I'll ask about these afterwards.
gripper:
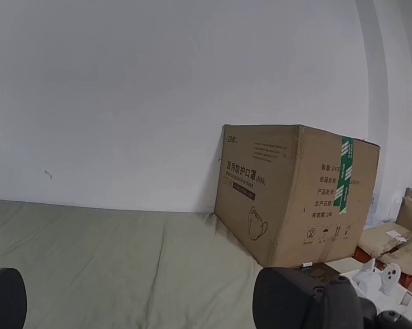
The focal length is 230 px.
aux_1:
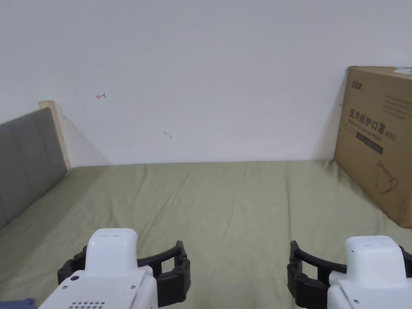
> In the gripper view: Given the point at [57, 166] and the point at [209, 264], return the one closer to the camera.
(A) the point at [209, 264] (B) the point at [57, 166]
(A)
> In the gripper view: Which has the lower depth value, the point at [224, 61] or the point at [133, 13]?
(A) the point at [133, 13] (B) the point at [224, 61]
(A)
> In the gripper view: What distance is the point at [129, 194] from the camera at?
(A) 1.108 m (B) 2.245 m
(A)
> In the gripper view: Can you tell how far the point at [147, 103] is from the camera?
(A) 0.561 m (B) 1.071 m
(B)
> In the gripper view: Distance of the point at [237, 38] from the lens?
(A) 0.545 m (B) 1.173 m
(B)
